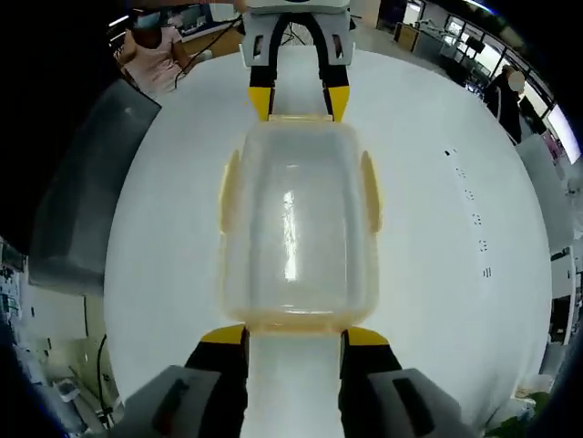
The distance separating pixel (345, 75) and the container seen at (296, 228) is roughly 16.0 centimetres.
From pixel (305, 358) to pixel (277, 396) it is 5.8 centimetres.
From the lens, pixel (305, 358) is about 16.5 centimetres away.
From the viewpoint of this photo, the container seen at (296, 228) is 18.9 centimetres away.
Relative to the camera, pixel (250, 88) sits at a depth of 13.7 centimetres.
